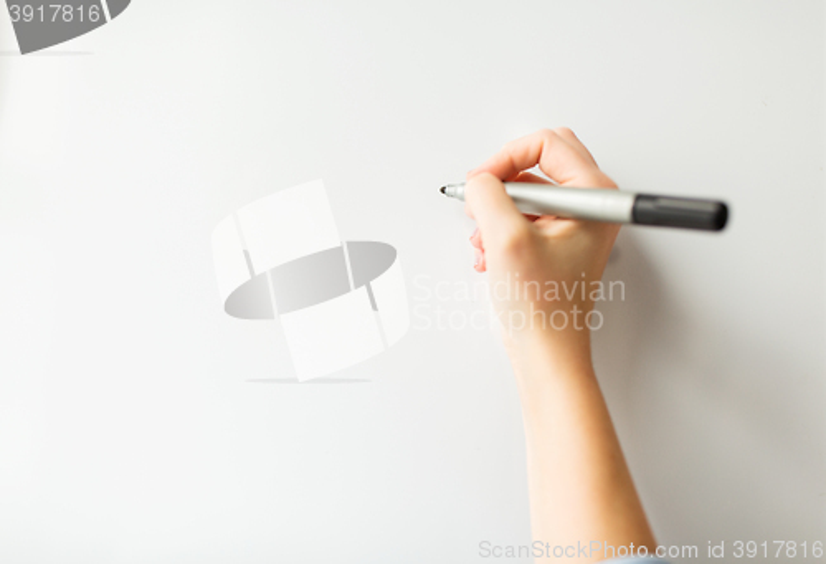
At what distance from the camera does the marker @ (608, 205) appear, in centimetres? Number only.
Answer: 29.5
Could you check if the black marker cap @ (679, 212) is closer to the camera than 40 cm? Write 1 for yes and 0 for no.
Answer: 1
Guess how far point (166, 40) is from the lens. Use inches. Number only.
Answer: 15.8
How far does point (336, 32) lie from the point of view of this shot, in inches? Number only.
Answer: 15.7
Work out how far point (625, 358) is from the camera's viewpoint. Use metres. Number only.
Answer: 0.377
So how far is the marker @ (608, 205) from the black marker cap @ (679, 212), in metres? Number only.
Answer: 0.034
